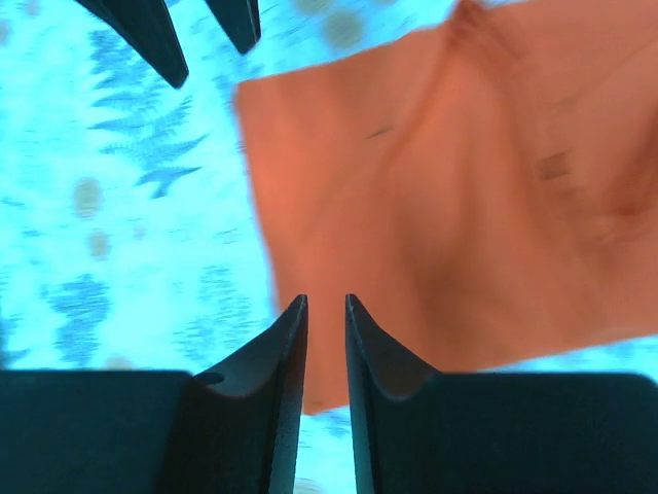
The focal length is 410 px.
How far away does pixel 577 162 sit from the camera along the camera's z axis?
23.1 centimetres

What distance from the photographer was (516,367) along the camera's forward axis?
9.59 inches

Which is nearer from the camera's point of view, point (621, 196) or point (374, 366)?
point (374, 366)

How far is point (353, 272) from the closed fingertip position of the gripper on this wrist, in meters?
0.106

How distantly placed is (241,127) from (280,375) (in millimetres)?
242

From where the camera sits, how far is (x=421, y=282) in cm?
24.7

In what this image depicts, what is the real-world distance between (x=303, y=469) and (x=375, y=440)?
245 millimetres

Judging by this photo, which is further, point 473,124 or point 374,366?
point 473,124

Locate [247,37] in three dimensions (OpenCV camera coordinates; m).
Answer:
(-0.031, -0.081, 0.152)

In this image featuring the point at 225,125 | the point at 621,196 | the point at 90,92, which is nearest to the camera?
the point at 621,196

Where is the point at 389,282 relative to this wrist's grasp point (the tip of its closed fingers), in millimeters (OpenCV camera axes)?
(38, 0, 101)

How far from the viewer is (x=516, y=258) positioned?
0.759 ft

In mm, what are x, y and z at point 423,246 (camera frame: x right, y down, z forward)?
(57, -3, 246)

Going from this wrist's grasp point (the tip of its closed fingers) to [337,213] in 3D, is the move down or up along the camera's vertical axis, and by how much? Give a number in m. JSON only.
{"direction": "up", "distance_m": 0.043}

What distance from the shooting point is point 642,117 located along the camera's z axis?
225 mm

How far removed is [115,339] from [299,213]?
0.186m

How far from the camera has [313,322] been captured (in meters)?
0.256

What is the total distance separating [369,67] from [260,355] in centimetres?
23.4

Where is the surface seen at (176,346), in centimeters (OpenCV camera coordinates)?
(-11.6, 7.1, 30.4)

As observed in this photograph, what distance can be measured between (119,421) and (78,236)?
1.156 feet

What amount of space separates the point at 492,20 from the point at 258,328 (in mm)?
256

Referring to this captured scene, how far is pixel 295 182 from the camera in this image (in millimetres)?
265

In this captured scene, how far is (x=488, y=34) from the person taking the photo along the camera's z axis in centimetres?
25.1

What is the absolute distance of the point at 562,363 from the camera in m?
0.241

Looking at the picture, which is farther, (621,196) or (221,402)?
(621,196)

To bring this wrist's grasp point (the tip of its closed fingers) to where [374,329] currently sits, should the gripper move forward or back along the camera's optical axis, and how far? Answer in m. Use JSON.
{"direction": "back", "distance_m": 0.041}

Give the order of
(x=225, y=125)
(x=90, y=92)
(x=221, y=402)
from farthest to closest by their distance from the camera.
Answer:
(x=90, y=92)
(x=225, y=125)
(x=221, y=402)
